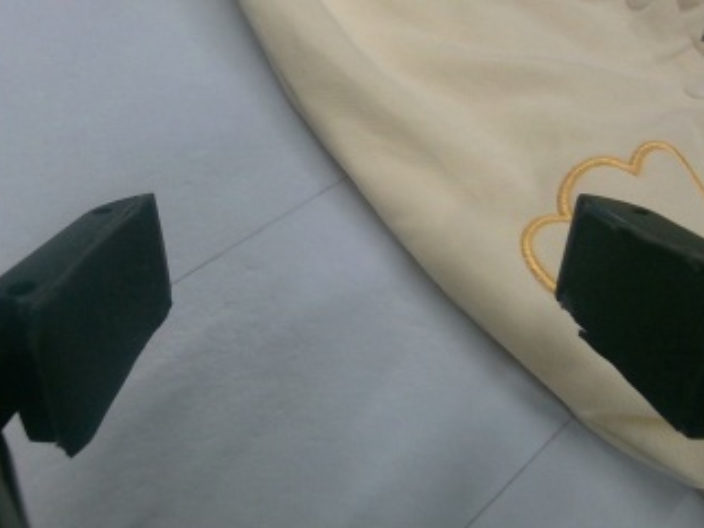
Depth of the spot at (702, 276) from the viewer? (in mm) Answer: 69 mm
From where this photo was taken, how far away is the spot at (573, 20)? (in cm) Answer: 17.4 cm
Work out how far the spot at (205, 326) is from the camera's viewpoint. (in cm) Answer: 12.6 cm
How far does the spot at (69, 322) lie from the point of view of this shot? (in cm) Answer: 6.5 cm
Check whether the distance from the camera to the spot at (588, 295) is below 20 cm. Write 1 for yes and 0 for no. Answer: 1
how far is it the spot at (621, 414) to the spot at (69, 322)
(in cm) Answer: 12.2 cm
